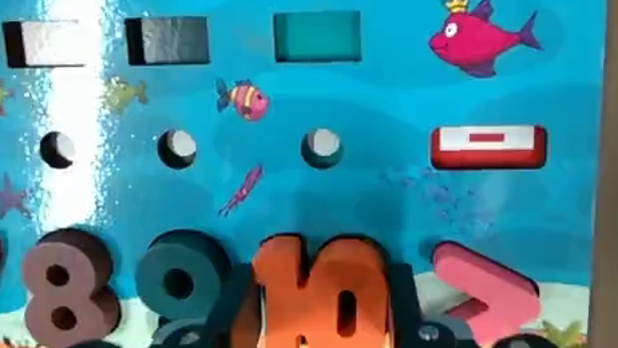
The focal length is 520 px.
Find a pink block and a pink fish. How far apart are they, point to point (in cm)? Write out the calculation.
Pink block: at (503, 304), depth ≈ 15.0 cm
Pink fish: at (250, 102), depth ≈ 15.1 cm
Gap across the image ≈ 9.4 cm
Depth gap = 15.1 - 15.0 = 0.1 cm
Straight-line distance = √(gap across the image² + depth gap²) = √(9.4² + 0.1²) = 9.4 cm
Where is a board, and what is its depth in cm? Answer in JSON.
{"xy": [131, 122], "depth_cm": 15.5}
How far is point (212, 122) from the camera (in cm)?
15.3
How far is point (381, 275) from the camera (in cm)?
14.6
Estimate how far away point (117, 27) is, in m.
0.15
